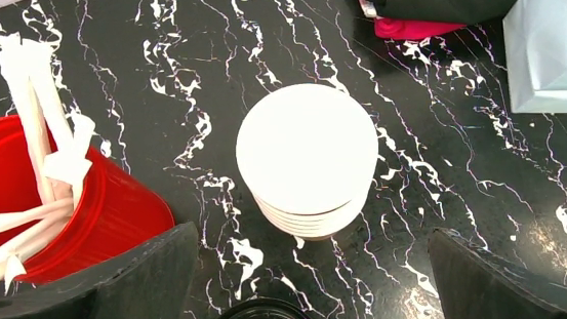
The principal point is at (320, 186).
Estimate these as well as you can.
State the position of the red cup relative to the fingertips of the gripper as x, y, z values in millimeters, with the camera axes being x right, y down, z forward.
-142, 0, 136
